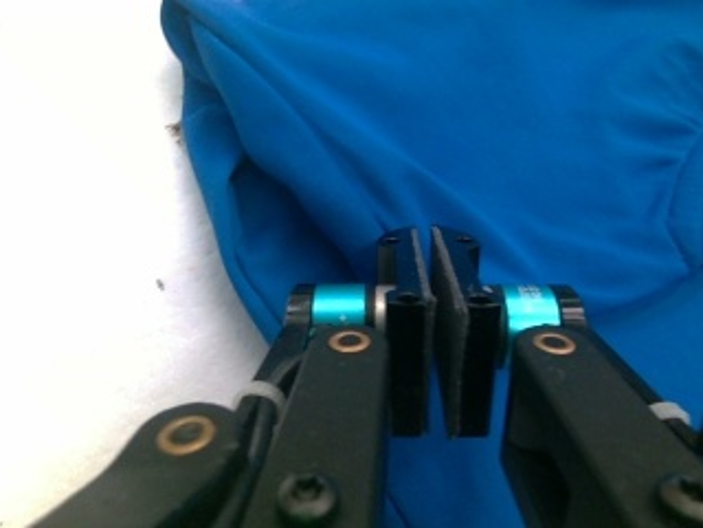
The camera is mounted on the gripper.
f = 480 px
- closest to lens, the spot at column 688, row 73 or the spot at column 677, row 188: The spot at column 677, row 188.
- closest to lens, the spot at column 165, row 258 or the spot at column 515, row 146: The spot at column 165, row 258.
- distance the spot at column 515, row 146 to the spot at column 165, row 258: 3.9 inches.
- spatial distance the spot at column 251, row 262 to the spot at column 688, row 73: 7.2 inches.
